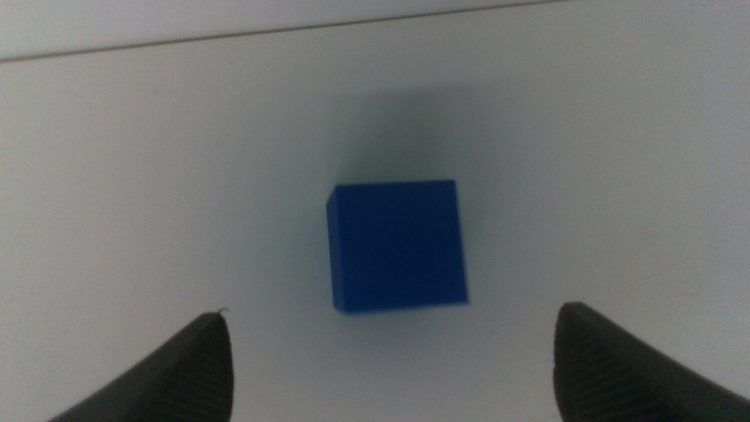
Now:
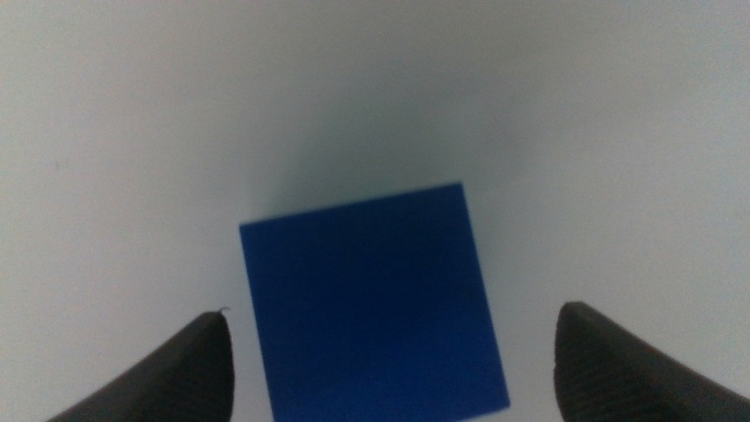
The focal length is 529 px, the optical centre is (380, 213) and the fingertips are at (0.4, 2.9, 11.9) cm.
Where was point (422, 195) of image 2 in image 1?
[432, 181]
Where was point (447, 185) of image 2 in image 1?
[446, 181]
